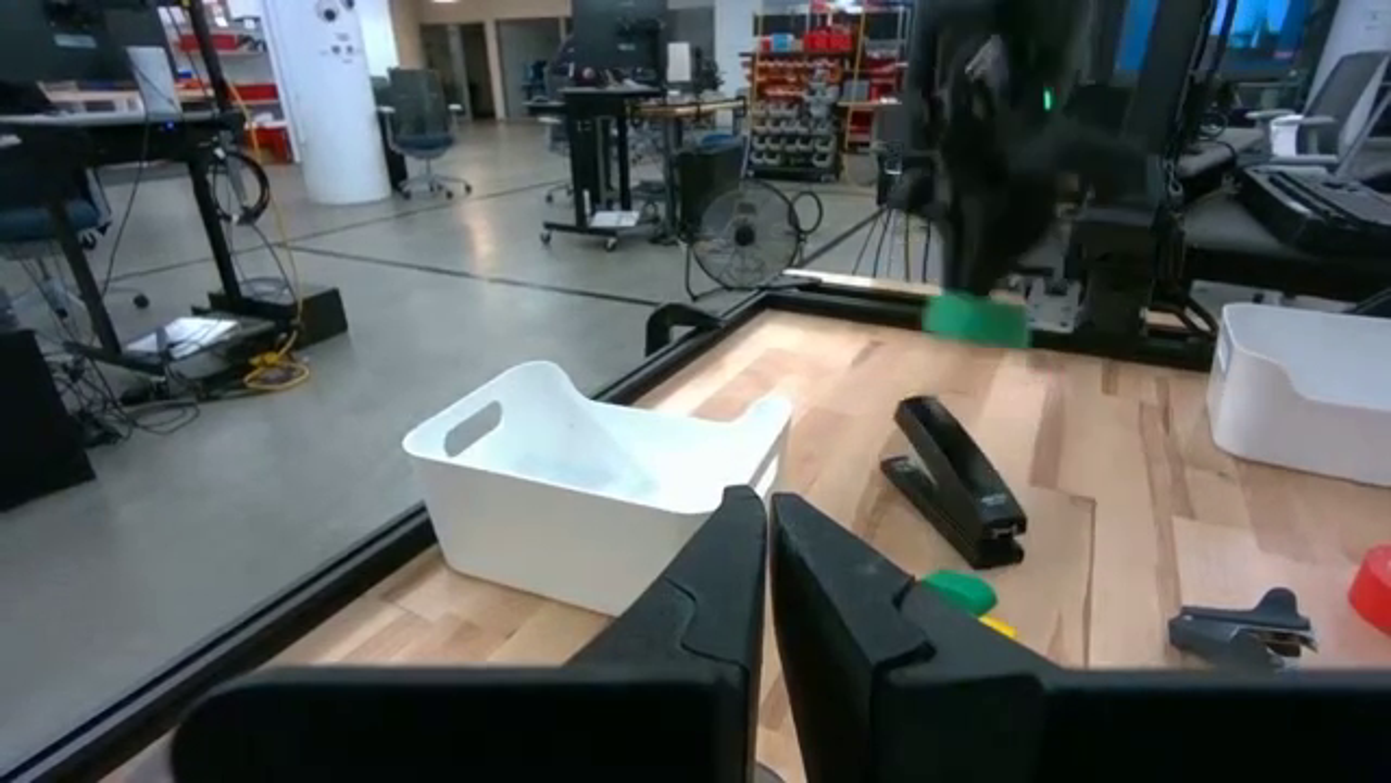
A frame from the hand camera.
> Does the black stapler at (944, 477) have a width above 2 centimetres?
(A) Yes
(B) No
(A) Yes
> To put the black stapler where the white bin at (568, 510) is, should it go right or left in the photo?
(A) right
(B) left
(B) left
